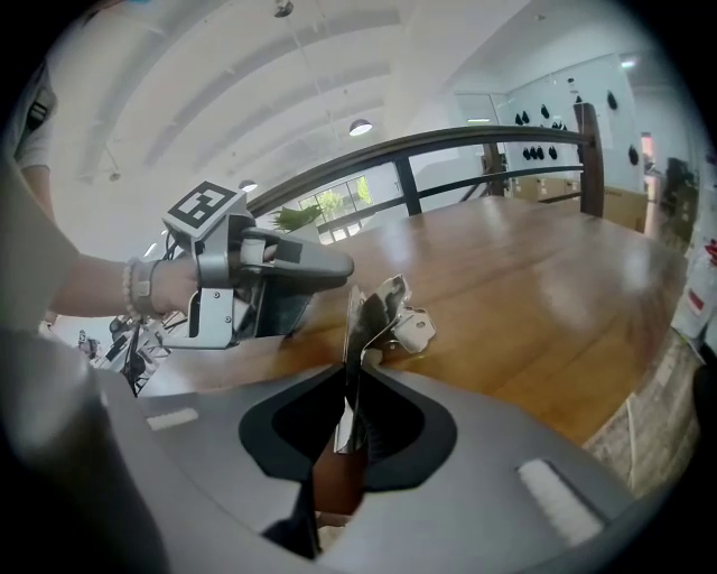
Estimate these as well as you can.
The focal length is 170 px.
(1) Let me know the depth of point 231,368. Answer in meters. A rough figure will do.
Solution: 0.18 m.
(2) How far back from the lens is point 428,343 (meters)? A rough figure will do.
Solution: 0.12 m.
(3) Distance of point 489,230 from camera < 0.4 m? True or false?
Solution: True.
(4) which one is more distant point 215,313 or point 285,288
Solution: Point 285,288.
